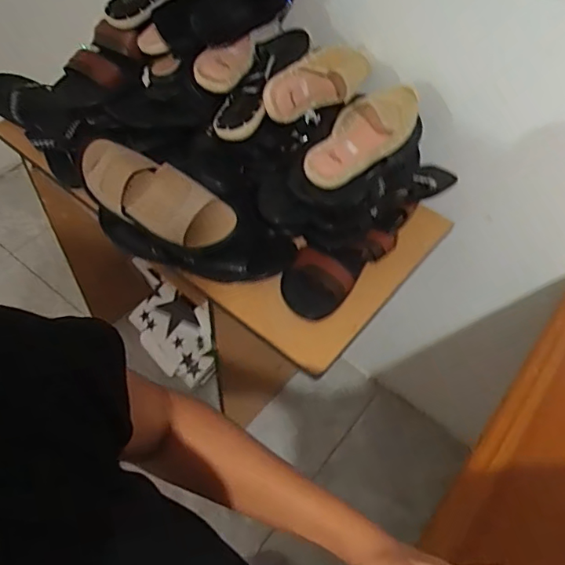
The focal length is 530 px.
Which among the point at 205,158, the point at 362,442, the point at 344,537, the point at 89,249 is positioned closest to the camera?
the point at 344,537

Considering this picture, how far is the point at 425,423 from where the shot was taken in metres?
1.453

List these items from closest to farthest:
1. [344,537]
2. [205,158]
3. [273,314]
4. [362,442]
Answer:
[344,537] < [273,314] < [205,158] < [362,442]

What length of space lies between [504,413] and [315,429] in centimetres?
88.5

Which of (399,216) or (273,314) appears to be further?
(399,216)

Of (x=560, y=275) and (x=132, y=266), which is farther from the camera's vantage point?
(x=132, y=266)

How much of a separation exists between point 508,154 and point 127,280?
98.2 cm

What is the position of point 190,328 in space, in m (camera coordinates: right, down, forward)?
(-0.233, 0.116, 1.337)

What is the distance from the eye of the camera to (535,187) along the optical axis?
877 millimetres

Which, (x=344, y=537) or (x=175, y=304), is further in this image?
(x=175, y=304)

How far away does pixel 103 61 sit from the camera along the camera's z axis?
0.906 metres

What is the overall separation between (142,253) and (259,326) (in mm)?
236

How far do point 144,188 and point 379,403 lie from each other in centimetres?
97.3

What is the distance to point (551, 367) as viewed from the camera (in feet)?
2.438

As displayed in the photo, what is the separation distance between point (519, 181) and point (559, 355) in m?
0.299

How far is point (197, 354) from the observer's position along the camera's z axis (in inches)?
51.60

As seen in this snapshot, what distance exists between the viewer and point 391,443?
1472mm

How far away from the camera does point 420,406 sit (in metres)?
1.466

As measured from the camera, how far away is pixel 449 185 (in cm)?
90.9

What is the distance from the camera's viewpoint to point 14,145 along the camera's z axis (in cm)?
101.0

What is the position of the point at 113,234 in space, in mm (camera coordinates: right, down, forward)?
(-283, -81, 884)

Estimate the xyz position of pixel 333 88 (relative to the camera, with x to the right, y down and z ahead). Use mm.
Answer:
(78, -293, 797)

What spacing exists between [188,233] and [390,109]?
343 mm
